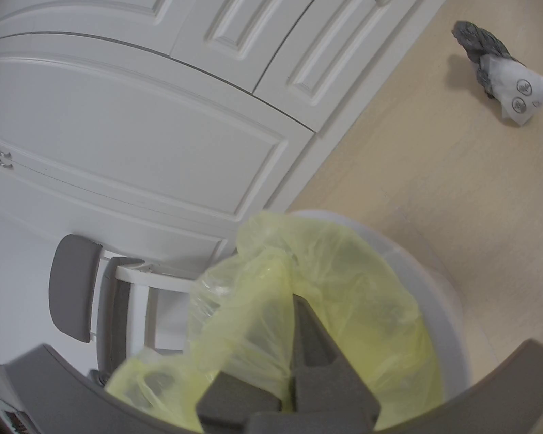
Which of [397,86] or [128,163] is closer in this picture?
[397,86]

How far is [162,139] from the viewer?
0.343 m

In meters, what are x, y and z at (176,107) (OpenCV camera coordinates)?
(-0.200, -0.223, 0.302)

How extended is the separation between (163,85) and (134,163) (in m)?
0.206

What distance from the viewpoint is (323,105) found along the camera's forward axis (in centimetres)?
35.2

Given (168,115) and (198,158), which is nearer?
(168,115)

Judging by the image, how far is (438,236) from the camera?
199 millimetres

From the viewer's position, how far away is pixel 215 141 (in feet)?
1.236

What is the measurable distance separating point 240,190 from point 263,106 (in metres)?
0.237

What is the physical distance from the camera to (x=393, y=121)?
298 millimetres

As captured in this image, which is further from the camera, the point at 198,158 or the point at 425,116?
the point at 198,158

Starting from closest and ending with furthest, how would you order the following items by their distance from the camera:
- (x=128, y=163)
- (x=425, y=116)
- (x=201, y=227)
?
1. (x=425, y=116)
2. (x=128, y=163)
3. (x=201, y=227)

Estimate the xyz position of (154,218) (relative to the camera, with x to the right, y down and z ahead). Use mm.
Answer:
(-368, 7, 498)

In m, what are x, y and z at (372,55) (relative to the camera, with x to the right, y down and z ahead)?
(0.226, -0.368, 0.267)

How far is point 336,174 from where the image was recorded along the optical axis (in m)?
0.427

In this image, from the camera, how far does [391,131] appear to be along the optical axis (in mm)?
302

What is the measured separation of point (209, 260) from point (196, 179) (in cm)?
39.5

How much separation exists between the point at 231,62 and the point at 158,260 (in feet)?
2.383

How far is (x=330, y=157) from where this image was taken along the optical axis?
463 mm

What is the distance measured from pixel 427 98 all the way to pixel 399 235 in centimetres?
28.6

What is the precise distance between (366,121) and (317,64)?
0.185 metres

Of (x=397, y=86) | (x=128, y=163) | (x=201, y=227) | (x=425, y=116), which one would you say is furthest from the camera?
(x=201, y=227)

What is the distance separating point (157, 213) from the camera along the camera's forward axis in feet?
1.594
